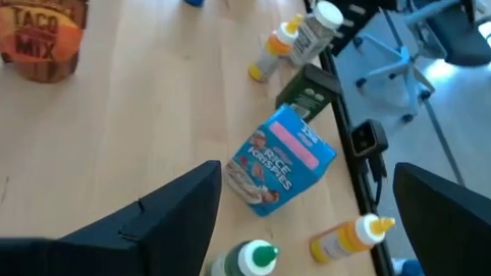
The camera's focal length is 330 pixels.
Seen from the wrist camera, the taco mix packet sits off the gripper axis vertically, at 3.6 centimeters up.
Along the camera's viewing axis, the taco mix packet is 29.2 centimeters out.
